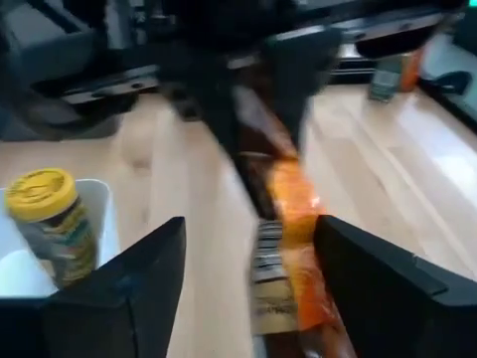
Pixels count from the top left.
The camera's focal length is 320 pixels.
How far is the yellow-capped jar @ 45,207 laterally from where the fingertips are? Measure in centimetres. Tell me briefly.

About 13.3 centimetres left.

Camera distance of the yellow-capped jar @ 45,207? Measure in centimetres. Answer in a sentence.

I'd say 22.9 centimetres.

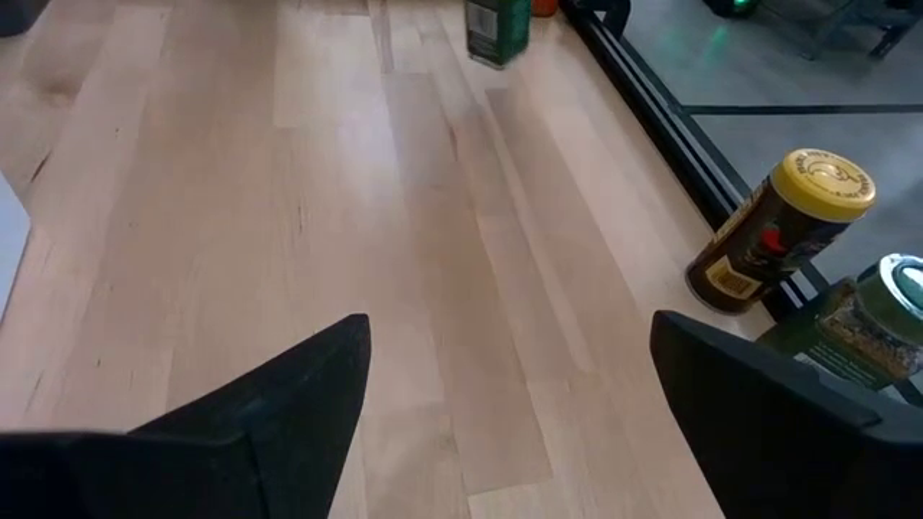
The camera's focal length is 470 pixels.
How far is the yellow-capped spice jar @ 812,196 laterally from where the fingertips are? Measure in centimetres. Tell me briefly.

About 17.8 centimetres right.

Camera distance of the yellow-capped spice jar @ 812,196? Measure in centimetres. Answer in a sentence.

I'd say 24.8 centimetres.

